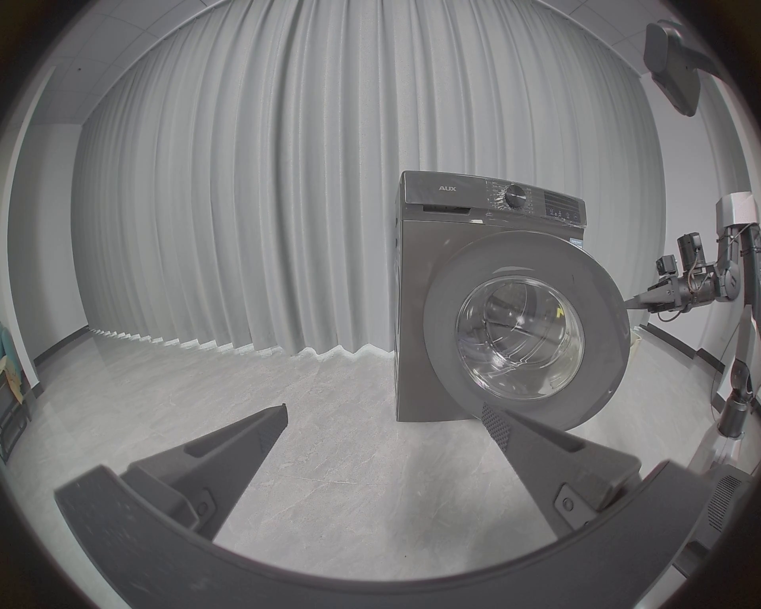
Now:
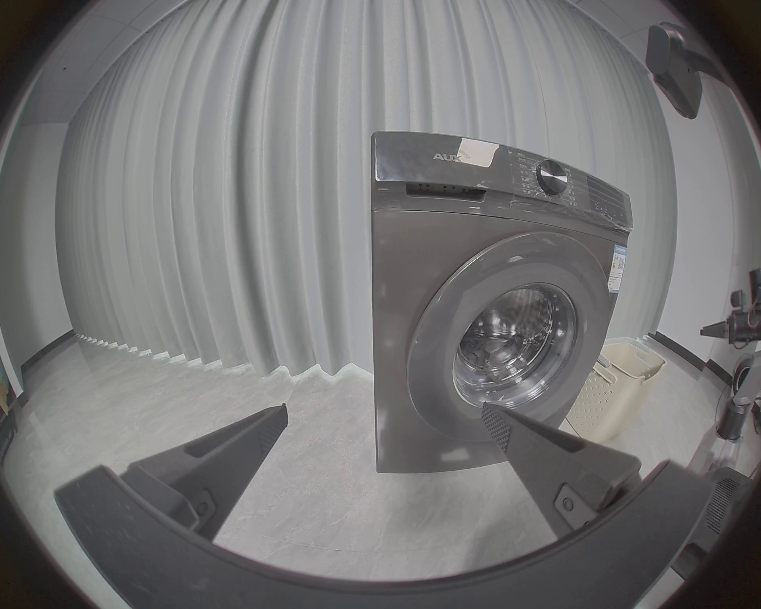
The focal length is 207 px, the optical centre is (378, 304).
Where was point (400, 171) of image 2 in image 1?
[419, 197]
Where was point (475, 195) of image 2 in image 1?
[463, 211]
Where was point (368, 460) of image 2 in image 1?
[389, 414]
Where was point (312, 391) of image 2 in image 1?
[337, 366]
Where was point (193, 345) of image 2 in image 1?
[225, 331]
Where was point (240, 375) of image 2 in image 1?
[270, 356]
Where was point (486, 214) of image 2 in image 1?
[471, 222]
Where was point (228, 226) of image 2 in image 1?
[268, 226]
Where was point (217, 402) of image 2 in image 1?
[251, 377]
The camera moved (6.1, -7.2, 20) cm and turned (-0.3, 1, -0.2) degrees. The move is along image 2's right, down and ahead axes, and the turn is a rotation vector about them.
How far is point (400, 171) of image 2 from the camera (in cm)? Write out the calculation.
Match in image 1: (419, 197)
Lens distortion: too large to triangulate
Depth by eye: about 25.9 cm
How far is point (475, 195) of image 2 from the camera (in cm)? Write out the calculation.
Match in image 1: (463, 211)
Lens distortion: too large to triangulate
Depth by eye: about 27.0 cm
